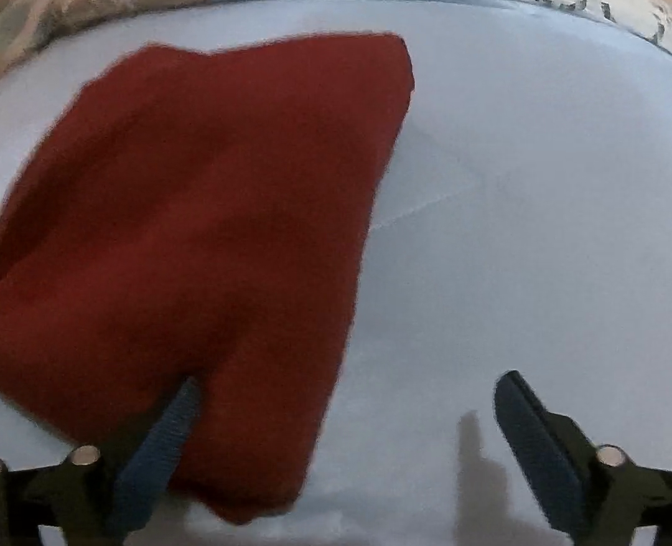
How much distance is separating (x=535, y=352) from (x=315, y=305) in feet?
0.332

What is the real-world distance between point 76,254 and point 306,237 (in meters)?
0.097

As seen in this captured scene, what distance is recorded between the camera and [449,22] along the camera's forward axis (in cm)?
46.1

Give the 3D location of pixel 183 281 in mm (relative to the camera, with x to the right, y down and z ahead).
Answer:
(-48, 3, 115)

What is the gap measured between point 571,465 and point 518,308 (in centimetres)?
10.9

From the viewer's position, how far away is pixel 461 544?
105 millimetres

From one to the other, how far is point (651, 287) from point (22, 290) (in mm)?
318

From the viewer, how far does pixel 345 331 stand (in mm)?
128

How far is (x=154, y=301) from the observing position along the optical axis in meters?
0.113

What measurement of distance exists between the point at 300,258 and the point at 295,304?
1.5 cm

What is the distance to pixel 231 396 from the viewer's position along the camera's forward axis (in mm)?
105

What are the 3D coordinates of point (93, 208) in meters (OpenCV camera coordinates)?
(-0.104, -0.027, 0.140)

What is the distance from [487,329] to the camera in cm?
15.8

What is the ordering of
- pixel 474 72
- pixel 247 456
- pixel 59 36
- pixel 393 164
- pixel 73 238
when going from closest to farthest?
pixel 247 456 < pixel 73 238 < pixel 393 164 < pixel 474 72 < pixel 59 36

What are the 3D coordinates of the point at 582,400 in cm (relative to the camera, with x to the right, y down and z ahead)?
(10.4, 5.4, 13.3)

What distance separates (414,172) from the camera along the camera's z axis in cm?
22.7

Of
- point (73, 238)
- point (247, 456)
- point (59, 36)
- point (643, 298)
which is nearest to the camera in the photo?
point (247, 456)

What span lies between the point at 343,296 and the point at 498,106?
25.5 centimetres

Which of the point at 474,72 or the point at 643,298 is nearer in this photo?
the point at 643,298

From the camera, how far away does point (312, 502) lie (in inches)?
4.62

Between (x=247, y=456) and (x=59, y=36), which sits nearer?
(x=247, y=456)

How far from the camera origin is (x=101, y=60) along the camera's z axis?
0.467 m

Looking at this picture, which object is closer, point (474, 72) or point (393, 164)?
point (393, 164)
